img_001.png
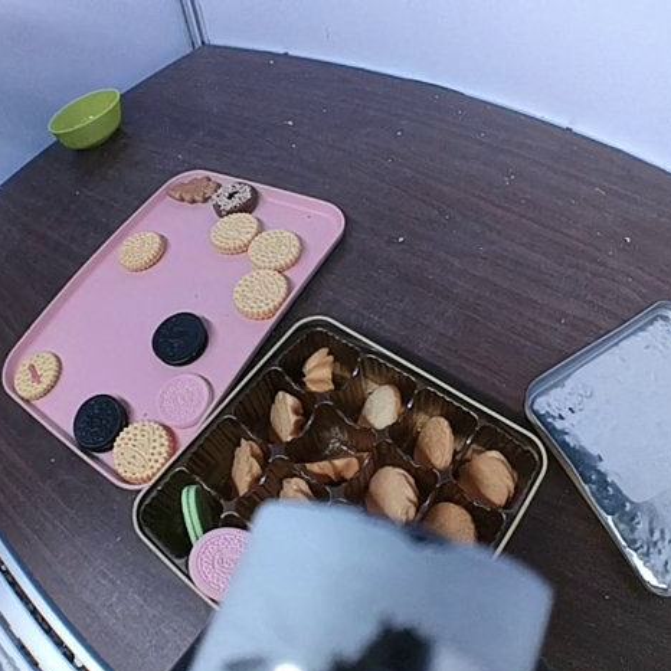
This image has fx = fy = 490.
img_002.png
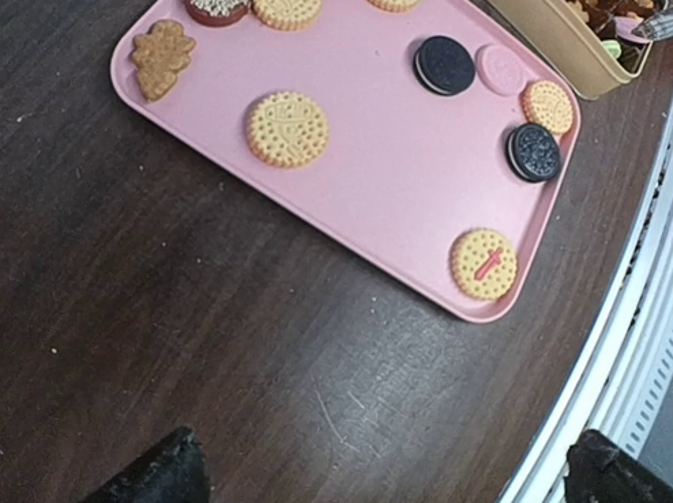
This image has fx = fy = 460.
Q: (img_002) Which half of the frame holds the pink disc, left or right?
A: Right.
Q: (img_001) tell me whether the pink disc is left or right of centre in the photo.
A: Left.
